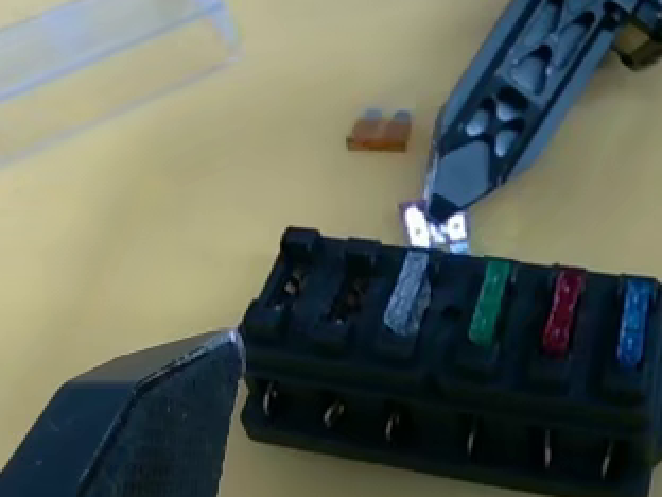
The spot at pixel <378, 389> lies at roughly 17.9cm from the camera.
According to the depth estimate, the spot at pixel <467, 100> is 22.1cm from the camera.
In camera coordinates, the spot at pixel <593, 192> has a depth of 23.5cm.
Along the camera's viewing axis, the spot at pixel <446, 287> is 18.5cm out.
